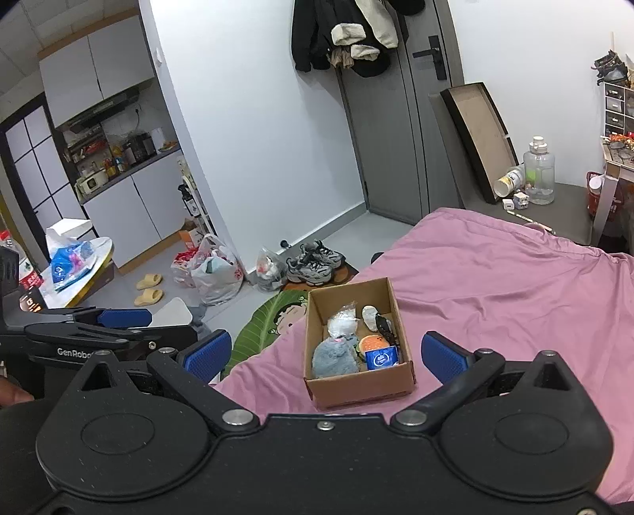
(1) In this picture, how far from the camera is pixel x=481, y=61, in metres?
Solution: Estimated at 0.886 m.
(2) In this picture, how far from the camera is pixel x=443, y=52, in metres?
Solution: Estimated at 0.980 m.
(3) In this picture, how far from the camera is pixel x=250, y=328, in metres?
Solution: Estimated at 1.341 m.
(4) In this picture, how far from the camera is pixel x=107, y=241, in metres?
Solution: Estimated at 0.710 m.
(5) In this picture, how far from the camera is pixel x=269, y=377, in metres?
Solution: Estimated at 0.524 m.
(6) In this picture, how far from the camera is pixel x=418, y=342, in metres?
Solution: Estimated at 0.516 m.
